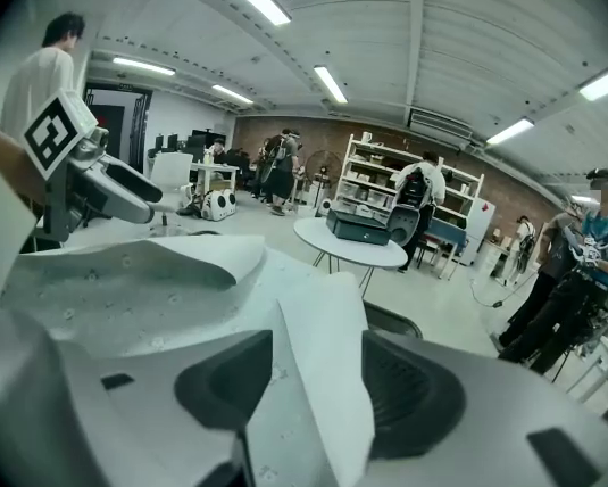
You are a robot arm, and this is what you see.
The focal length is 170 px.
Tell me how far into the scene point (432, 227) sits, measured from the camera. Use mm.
1997 mm

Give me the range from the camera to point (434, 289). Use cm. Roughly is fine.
180 cm

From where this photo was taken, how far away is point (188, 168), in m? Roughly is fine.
1.59 m

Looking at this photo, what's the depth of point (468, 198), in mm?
2604 mm

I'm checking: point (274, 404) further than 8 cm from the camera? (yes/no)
Yes

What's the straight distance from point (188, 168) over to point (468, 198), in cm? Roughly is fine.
475 cm

